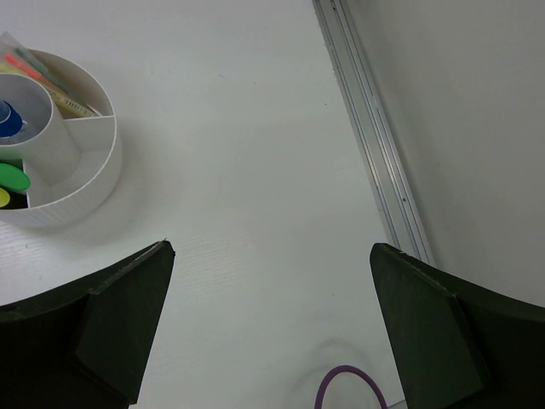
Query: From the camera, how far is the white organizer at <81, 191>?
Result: 10.9 inches
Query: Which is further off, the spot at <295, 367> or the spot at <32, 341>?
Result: the spot at <295, 367>
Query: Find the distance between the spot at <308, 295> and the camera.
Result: 15.9 inches
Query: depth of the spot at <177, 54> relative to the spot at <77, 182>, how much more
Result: 3.8 inches
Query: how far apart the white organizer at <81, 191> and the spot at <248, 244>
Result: 7.4 inches
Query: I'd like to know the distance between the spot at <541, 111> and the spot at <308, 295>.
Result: 13.2 inches
